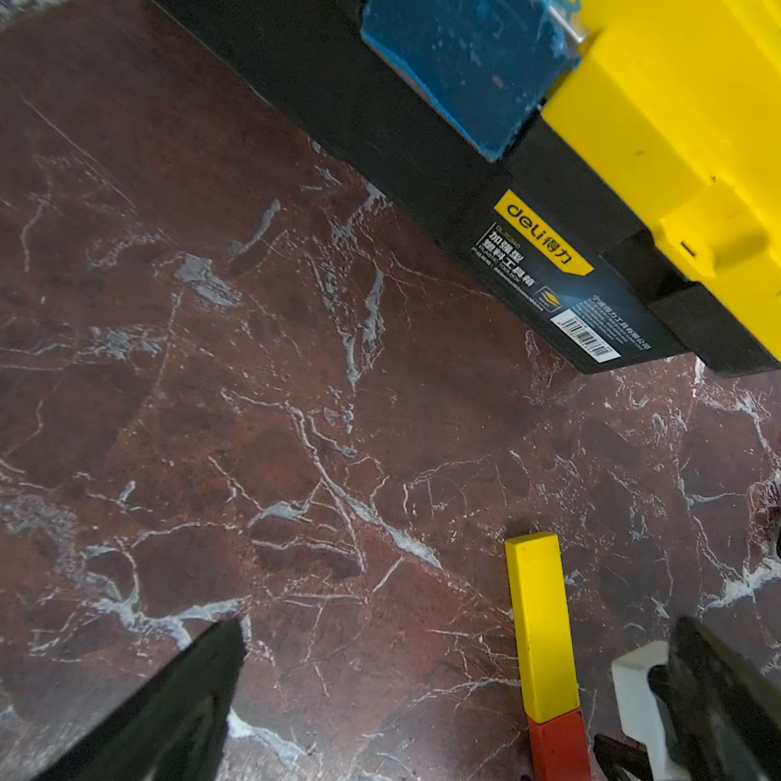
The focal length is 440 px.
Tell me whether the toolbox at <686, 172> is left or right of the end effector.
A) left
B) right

B)

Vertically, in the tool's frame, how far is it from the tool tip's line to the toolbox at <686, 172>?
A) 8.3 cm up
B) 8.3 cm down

A)

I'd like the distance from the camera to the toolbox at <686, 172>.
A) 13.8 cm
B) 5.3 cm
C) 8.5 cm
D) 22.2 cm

A)

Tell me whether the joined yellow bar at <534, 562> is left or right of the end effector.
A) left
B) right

B)

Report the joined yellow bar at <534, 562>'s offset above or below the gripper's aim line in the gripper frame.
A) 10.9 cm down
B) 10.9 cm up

A)

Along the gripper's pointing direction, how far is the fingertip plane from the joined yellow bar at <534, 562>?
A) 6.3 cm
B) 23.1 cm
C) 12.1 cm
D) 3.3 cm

C)

